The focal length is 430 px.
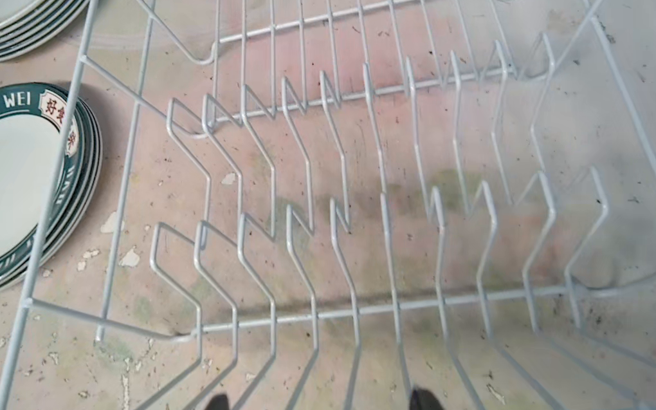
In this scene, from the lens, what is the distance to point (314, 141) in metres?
0.346

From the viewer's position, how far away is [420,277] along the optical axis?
29.7 centimetres

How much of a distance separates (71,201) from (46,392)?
0.417 ft

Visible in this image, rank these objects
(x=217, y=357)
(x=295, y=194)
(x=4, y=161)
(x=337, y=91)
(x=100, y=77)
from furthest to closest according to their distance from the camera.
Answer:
(x=100, y=77)
(x=4, y=161)
(x=337, y=91)
(x=295, y=194)
(x=217, y=357)

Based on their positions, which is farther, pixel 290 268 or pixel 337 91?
pixel 337 91

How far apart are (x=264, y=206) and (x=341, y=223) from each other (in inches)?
2.40

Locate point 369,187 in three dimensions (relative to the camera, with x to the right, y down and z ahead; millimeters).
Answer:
(30, -13, 324)

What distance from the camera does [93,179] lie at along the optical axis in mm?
344

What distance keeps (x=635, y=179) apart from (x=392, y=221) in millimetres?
160

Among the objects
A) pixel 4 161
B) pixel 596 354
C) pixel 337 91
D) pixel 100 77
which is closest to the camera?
pixel 596 354

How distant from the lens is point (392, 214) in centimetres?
31.5

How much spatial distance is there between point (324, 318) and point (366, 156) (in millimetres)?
116

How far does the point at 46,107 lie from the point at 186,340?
9.33 inches

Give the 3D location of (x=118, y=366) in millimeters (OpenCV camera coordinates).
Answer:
(-149, 105, 312)

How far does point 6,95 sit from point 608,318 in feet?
1.639

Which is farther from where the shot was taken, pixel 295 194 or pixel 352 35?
pixel 352 35

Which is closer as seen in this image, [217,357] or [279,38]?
[217,357]

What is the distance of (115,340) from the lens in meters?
0.319

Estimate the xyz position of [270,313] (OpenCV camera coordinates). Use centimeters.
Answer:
(-4.0, 6.8, 30.6)

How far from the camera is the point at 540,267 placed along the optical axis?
28.5 cm

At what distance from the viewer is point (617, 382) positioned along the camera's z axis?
0.258m

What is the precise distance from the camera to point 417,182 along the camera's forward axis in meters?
0.319

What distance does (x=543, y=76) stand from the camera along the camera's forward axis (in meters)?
0.329
